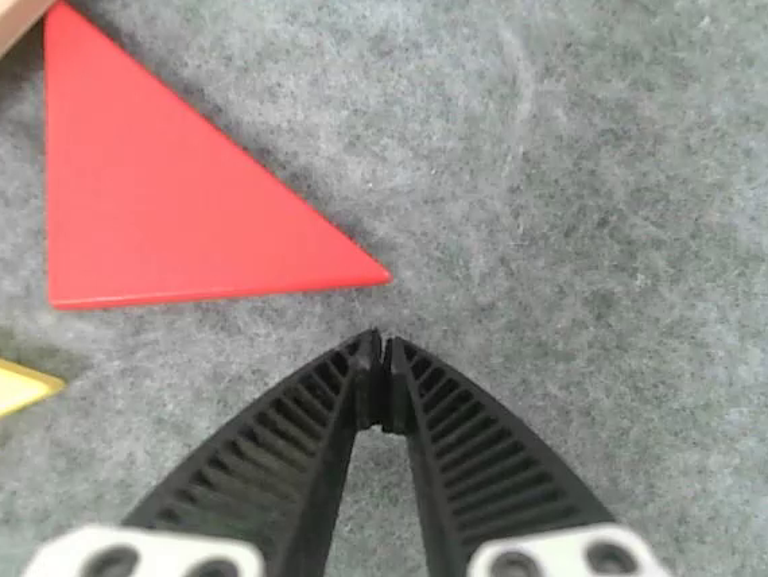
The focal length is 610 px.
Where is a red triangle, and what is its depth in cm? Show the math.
Position in the image: (152, 206)
Endpoints: (82, 310), (226, 136)
Size in the image = √((226 - 82)² + (310 - 136)²) = 226 px
Physical size ≈ 4.5 cm
Distance from the camera = focal length · physical size / size in the image = 610 · 4.5 / 226 = 12.1 cm
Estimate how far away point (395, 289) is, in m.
0.138
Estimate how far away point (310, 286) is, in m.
0.128
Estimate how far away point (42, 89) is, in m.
0.133
